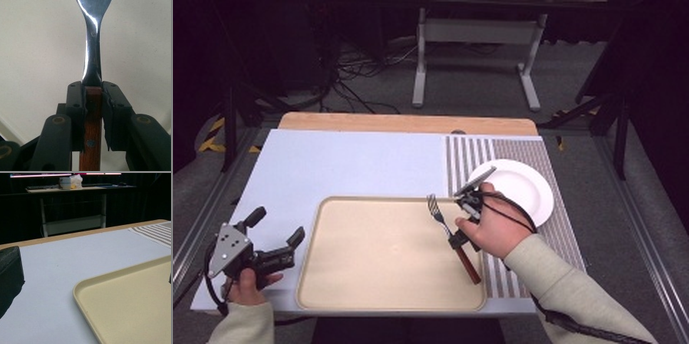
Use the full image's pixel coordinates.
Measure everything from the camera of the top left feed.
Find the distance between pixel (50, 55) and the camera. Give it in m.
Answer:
0.181 m
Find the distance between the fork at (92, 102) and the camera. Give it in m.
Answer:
0.093 m
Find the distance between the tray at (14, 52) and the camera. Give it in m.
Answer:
0.194 m
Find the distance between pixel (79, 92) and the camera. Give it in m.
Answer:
0.089 m
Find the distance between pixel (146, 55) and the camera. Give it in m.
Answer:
0.152 m
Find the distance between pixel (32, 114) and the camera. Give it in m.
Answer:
0.193 m
